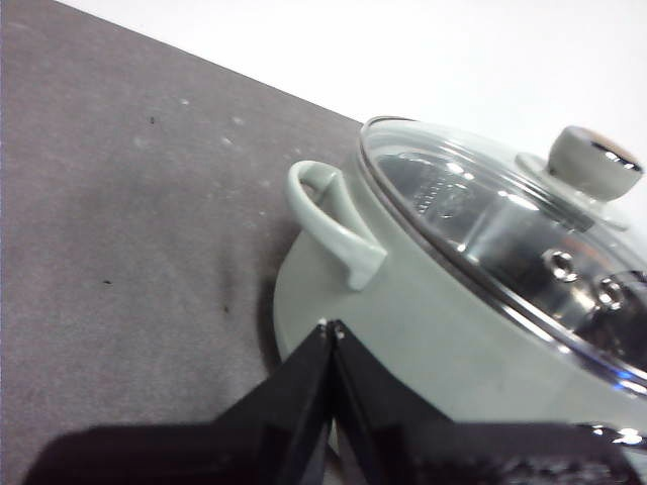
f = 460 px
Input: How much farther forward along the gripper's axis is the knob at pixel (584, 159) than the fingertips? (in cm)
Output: about 12.4 centimeters
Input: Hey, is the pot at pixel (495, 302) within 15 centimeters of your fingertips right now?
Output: yep
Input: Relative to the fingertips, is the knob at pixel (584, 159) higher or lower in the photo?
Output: higher
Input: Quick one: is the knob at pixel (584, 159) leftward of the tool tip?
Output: nope
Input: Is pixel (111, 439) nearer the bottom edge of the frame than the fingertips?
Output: yep
